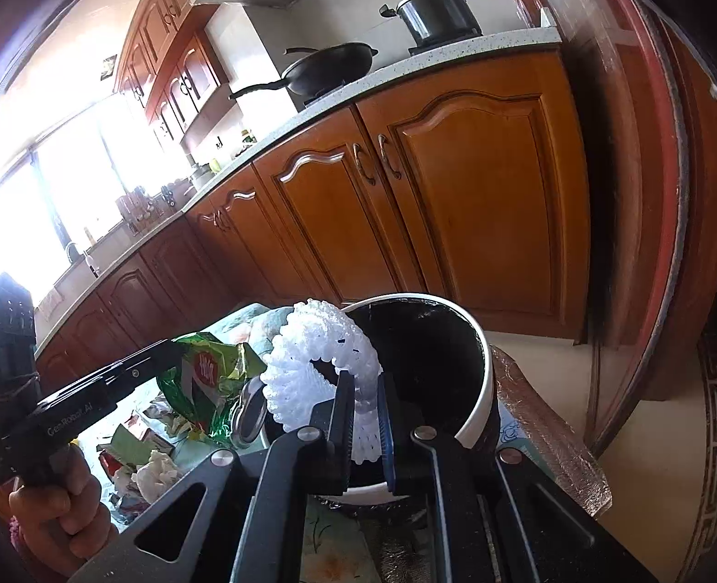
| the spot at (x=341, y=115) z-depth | 574 mm |
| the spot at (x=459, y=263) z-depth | 699 mm |
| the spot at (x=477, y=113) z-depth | 433 mm |
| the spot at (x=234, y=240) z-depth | 1250 mm |
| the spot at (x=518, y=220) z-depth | 533 mm |
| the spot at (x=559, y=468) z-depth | 275 mm |
